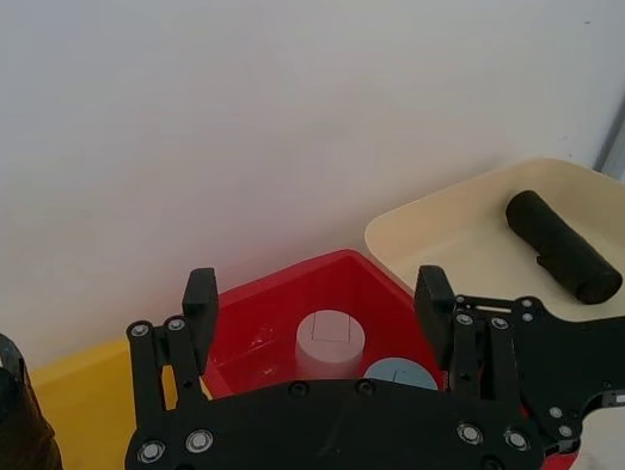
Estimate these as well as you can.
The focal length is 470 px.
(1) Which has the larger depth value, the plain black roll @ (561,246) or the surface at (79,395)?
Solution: My answer is the plain black roll @ (561,246).
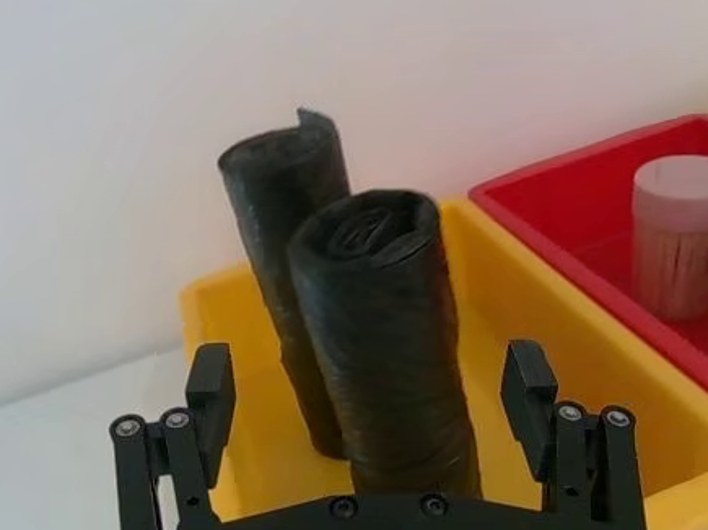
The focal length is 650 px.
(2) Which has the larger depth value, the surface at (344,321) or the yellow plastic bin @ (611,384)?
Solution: My answer is the yellow plastic bin @ (611,384).
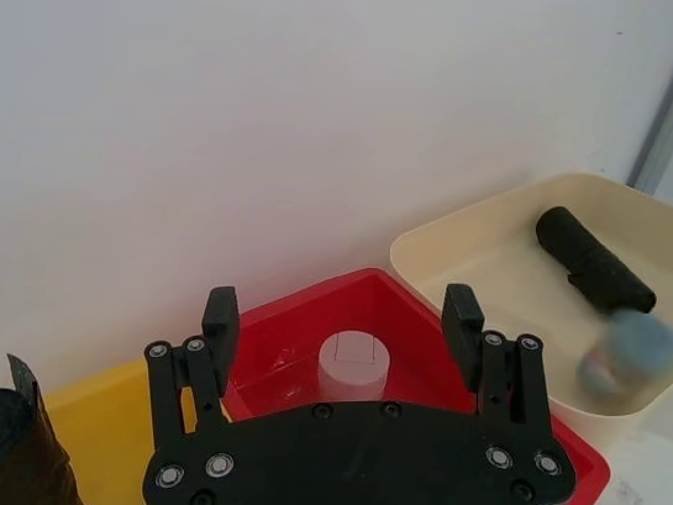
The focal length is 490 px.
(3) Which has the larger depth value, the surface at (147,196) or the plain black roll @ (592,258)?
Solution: My answer is the plain black roll @ (592,258).
